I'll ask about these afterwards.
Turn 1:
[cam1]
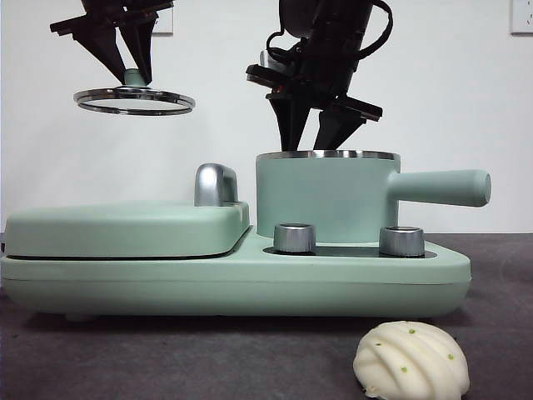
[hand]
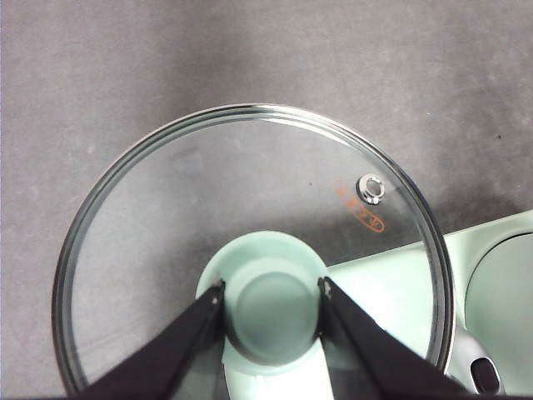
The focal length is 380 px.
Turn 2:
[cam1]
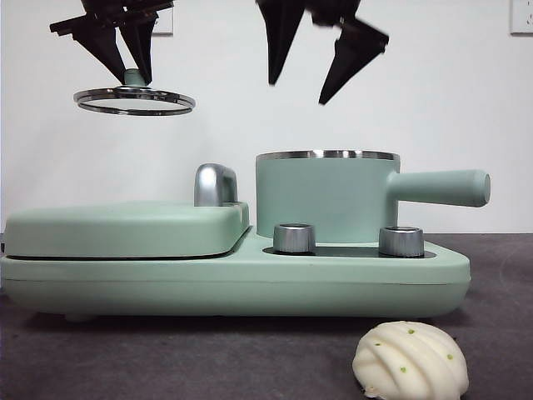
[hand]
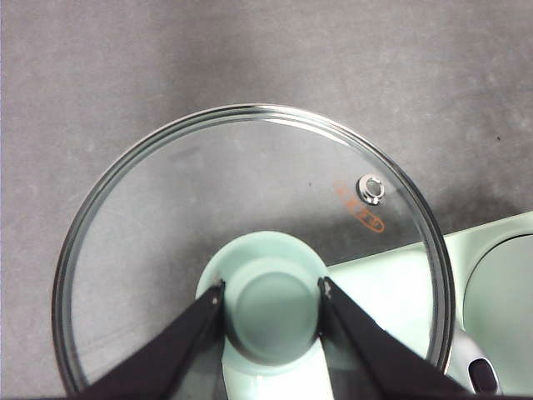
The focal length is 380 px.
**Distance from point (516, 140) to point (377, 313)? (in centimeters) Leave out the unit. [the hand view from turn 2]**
28.5

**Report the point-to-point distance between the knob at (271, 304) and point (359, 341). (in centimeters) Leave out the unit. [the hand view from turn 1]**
3.0

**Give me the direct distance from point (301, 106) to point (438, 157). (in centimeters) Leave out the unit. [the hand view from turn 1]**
16.0

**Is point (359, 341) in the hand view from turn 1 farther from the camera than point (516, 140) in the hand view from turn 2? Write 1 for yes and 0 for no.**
0

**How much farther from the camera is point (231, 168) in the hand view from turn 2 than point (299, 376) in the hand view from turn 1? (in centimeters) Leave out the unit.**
10.8

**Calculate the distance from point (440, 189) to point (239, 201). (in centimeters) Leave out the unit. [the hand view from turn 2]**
21.6

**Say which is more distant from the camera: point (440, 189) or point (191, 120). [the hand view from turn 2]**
point (440, 189)

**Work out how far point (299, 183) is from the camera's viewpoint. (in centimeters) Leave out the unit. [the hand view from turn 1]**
39.0

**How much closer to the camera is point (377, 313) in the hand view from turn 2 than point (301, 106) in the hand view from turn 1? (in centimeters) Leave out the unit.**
11.9

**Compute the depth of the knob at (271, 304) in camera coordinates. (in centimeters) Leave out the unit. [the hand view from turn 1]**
10.6

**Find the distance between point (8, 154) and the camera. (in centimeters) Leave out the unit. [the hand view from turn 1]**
36.7

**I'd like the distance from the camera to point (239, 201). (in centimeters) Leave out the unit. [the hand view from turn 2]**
38.2

